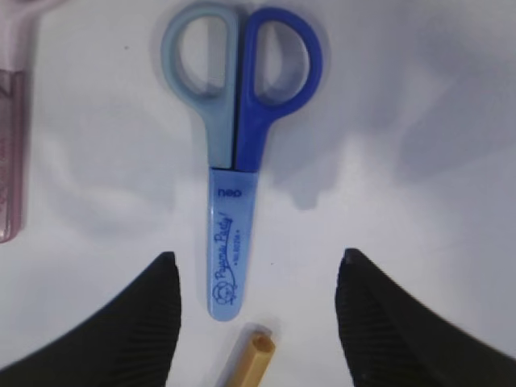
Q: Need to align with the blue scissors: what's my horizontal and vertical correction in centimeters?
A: 0.6 left; 2.8 up
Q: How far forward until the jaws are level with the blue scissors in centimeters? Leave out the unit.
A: 3.5
